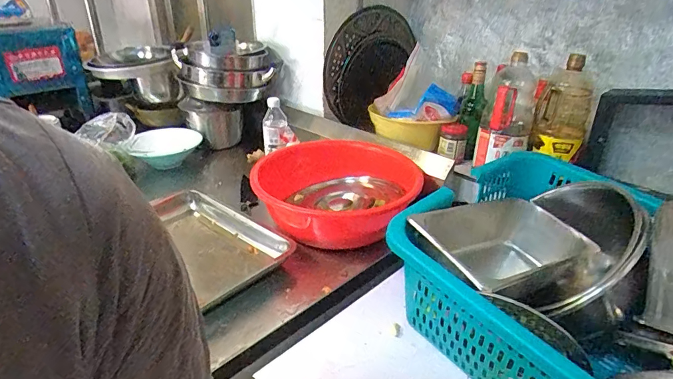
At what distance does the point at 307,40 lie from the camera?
4.263 ft

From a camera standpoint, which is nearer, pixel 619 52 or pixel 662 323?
pixel 662 323

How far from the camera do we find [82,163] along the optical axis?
21.8 cm

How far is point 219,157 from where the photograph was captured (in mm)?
1387

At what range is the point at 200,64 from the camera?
129.1 cm

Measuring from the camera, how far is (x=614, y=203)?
2.511ft

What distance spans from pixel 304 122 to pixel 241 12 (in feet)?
1.679

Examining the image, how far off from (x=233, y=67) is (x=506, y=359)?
1098 millimetres

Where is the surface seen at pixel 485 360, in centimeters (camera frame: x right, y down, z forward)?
(20.9, 24.0, 60.0)

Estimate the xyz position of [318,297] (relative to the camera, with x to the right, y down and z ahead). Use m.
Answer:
(-0.034, 0.201, 0.793)

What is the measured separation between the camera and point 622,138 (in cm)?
103.2

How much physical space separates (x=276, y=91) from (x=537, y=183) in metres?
0.924

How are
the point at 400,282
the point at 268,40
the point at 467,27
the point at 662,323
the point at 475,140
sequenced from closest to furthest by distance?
1. the point at 662,323
2. the point at 400,282
3. the point at 475,140
4. the point at 467,27
5. the point at 268,40

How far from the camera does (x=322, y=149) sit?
114.0cm

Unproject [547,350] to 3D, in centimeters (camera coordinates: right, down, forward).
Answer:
(23.8, 18.1, 48.0)

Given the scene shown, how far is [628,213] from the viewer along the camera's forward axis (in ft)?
2.496

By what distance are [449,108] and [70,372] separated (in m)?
1.072

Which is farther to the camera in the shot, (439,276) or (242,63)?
(242,63)

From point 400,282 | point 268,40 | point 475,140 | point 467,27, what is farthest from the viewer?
point 268,40

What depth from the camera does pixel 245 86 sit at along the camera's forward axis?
4.405ft

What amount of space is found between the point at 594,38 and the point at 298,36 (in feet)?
2.759

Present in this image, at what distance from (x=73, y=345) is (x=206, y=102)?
1.209 m

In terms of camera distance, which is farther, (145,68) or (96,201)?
(145,68)
